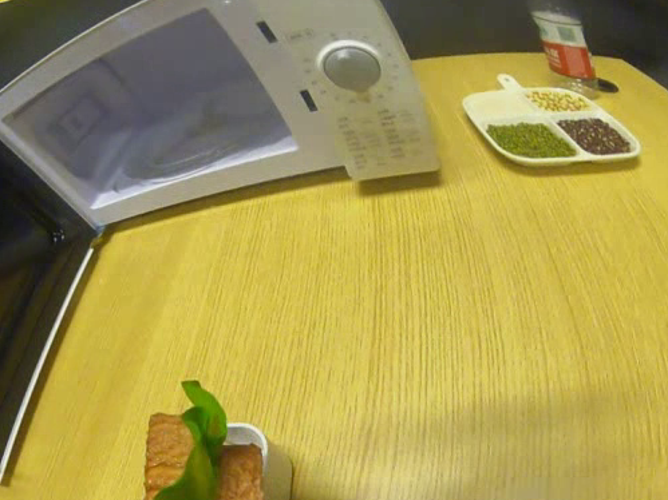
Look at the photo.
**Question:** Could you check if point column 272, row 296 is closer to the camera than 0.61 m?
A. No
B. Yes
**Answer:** B

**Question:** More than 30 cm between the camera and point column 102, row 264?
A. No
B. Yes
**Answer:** B

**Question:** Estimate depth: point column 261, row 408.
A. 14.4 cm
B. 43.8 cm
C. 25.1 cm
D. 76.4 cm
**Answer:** C

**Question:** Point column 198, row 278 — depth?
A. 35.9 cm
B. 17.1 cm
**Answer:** A

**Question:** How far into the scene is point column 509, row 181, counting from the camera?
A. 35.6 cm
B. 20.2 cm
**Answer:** A

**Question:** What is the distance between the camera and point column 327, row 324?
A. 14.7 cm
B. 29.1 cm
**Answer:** B

